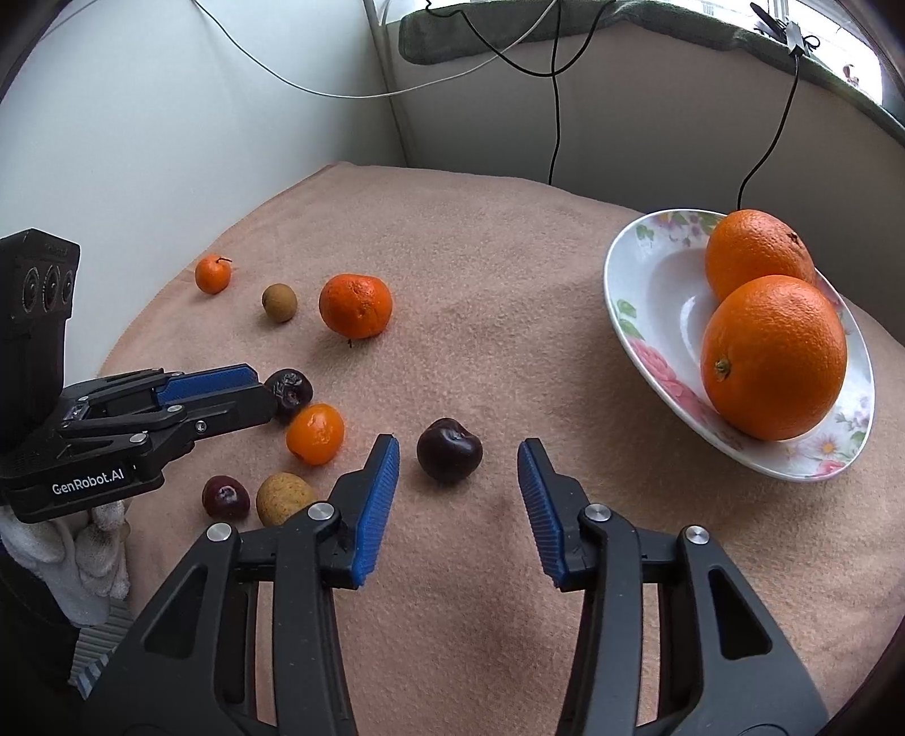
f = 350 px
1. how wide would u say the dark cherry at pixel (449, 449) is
About 25 millimetres.
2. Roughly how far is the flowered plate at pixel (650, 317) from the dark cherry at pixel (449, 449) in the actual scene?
About 112 millimetres.
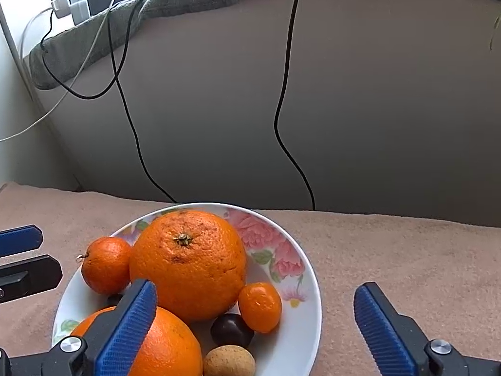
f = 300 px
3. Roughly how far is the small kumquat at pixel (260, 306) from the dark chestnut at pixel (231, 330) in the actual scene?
About 22 millimetres.
